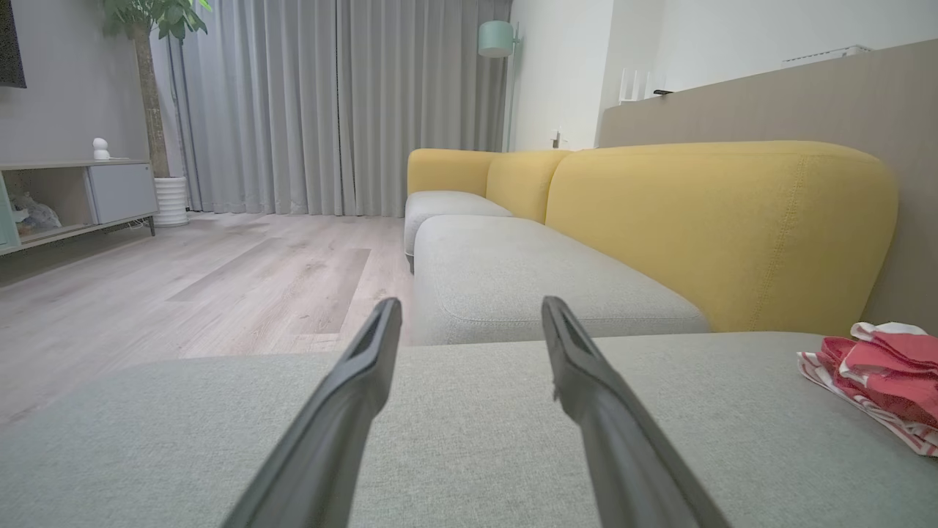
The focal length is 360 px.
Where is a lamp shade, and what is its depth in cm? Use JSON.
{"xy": [496, 31], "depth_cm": 278.9}
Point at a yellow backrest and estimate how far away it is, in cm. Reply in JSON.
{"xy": [750, 222], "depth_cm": 67.7}
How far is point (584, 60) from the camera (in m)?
1.927
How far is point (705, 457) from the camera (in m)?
0.269
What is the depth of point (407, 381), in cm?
35.9
